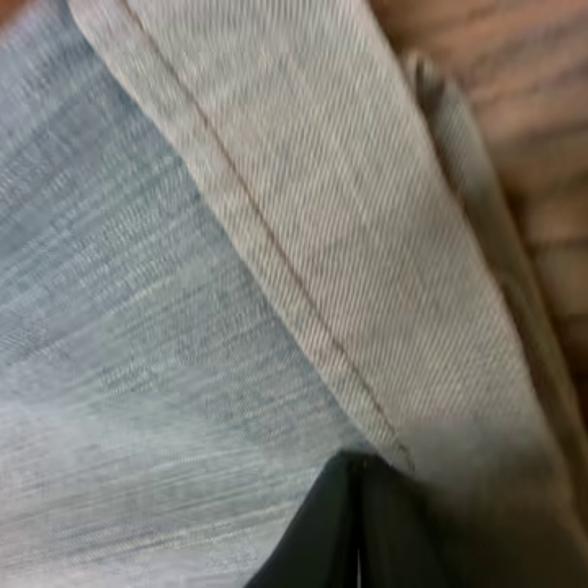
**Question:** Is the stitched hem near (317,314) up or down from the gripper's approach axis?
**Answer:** Up

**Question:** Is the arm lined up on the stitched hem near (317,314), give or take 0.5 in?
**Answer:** No

